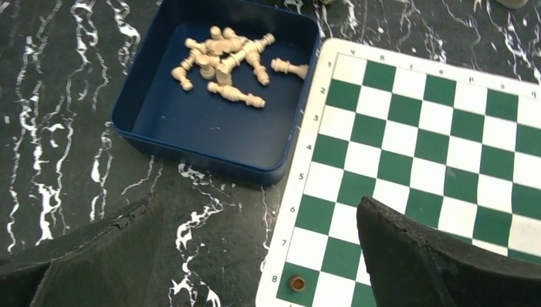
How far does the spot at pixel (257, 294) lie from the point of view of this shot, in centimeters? 33.2 cm
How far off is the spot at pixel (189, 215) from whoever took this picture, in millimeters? 356 mm
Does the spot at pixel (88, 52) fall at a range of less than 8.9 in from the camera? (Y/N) N
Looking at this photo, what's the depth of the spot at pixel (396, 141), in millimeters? 383 mm
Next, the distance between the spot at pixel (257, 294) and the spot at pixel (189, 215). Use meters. 0.108 m
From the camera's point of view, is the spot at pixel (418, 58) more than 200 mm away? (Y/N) Y
